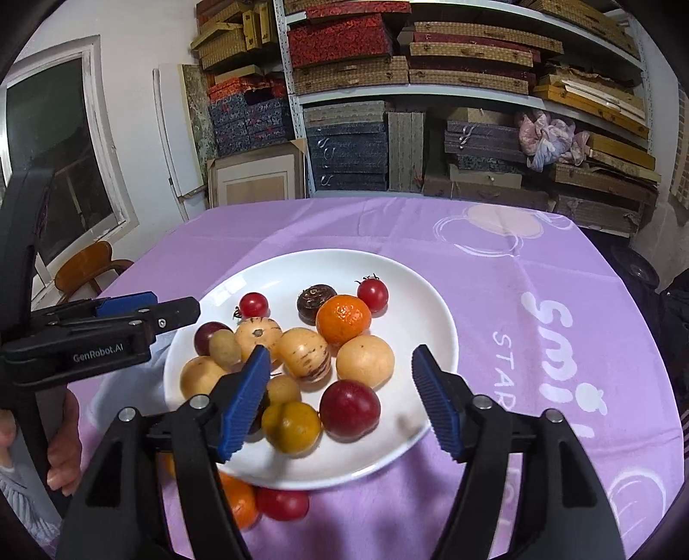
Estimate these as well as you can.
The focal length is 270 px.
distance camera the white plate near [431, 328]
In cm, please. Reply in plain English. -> The camera is separated from the white plate near [431, 328] by 21.5 cm.
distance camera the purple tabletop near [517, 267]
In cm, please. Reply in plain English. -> The camera is separated from the purple tabletop near [517, 267] by 29.7 cm.
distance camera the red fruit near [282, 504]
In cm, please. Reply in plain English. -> The camera is separated from the red fruit near [282, 504] by 11.4 cm.
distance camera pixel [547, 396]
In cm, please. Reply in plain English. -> The camera is separated from pixel [547, 396] by 15.8 cm.
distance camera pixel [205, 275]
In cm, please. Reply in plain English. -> The camera is separated from pixel [205, 275] by 38.5 cm.
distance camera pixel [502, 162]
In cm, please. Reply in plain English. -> The camera is separated from pixel [502, 162] by 92.2 cm.
